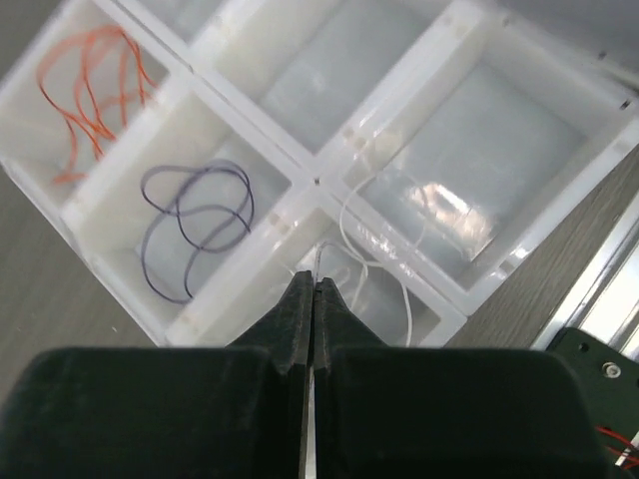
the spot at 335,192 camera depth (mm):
238
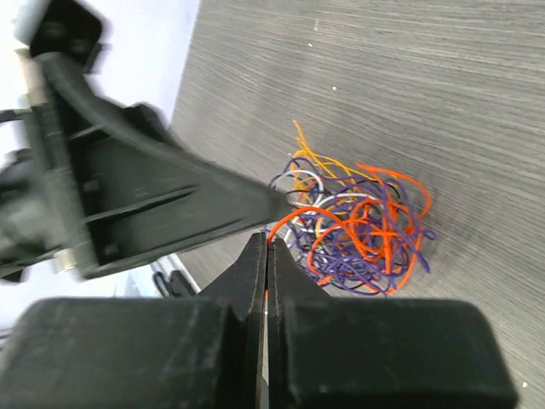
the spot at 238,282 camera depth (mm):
92
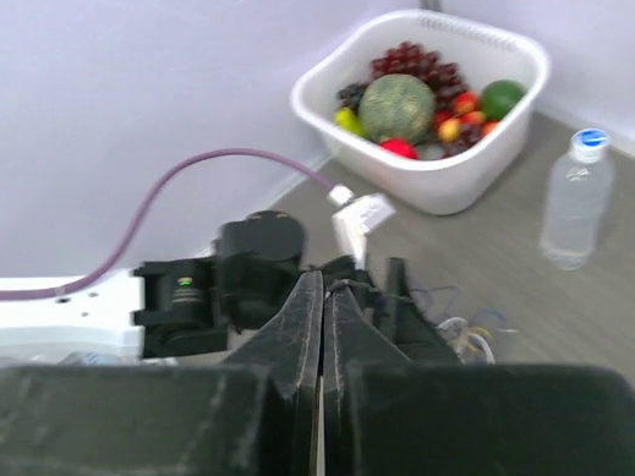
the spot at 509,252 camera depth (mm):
651
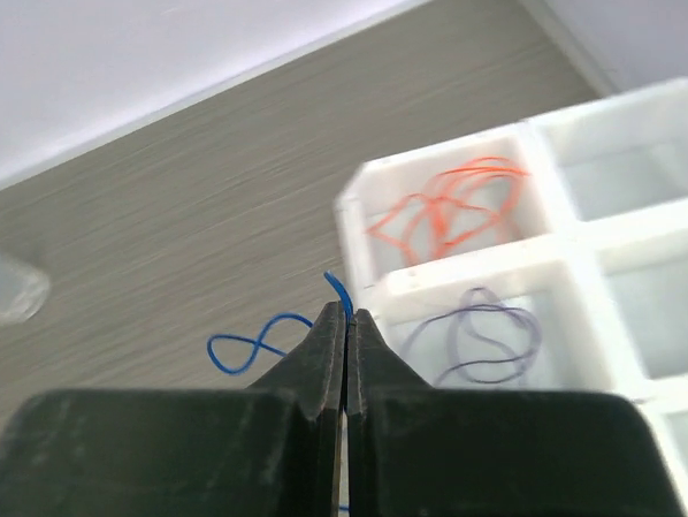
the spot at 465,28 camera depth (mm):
554
